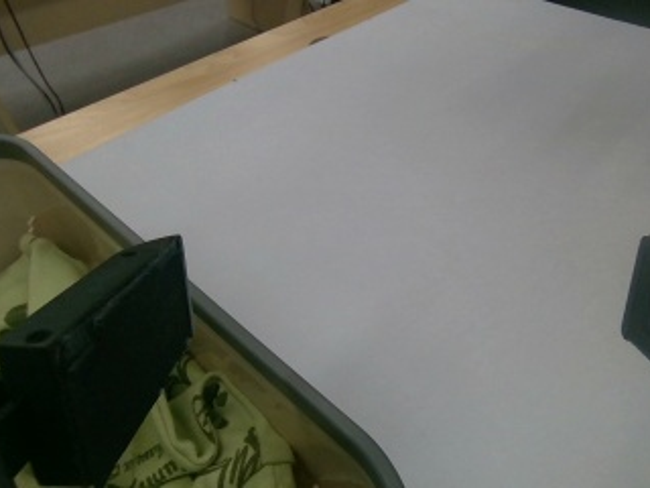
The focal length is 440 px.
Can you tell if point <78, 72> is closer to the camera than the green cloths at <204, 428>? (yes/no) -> no
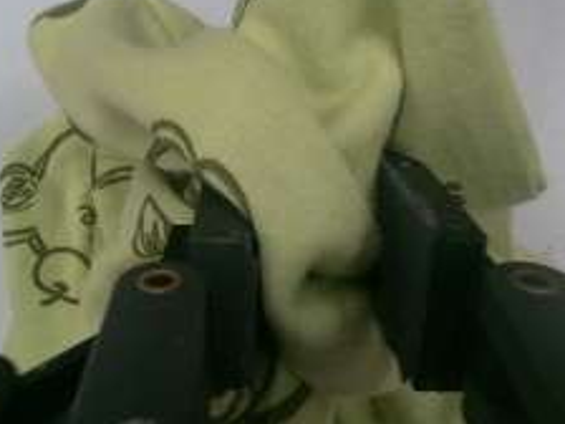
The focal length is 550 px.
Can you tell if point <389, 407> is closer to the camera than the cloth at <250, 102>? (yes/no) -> no
